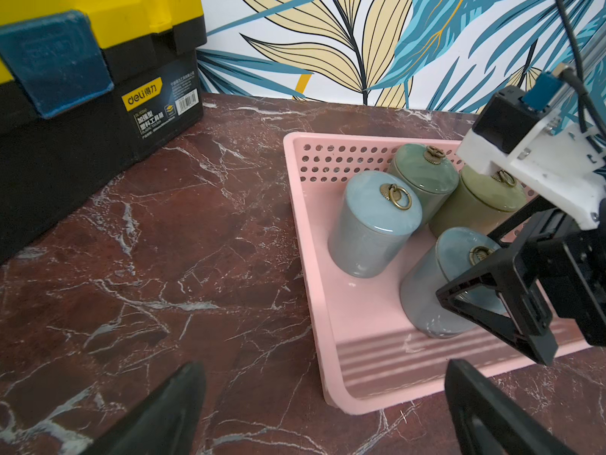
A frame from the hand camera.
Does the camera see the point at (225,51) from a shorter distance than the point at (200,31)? No.
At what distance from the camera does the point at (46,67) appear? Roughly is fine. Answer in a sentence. From the viewpoint of this photo, the point at (46,67) is 209 millimeters away.
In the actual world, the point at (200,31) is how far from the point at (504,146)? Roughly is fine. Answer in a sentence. The actual distance between the point at (200,31) and the point at (504,146) is close to 351 millimeters.
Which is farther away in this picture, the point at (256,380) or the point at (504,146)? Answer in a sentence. In terms of distance to the camera, between the point at (256,380) and the point at (504,146) the larger belongs to the point at (256,380).
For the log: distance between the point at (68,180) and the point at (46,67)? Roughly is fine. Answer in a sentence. From the point at (68,180) to the point at (46,67) it is 102 millimeters.
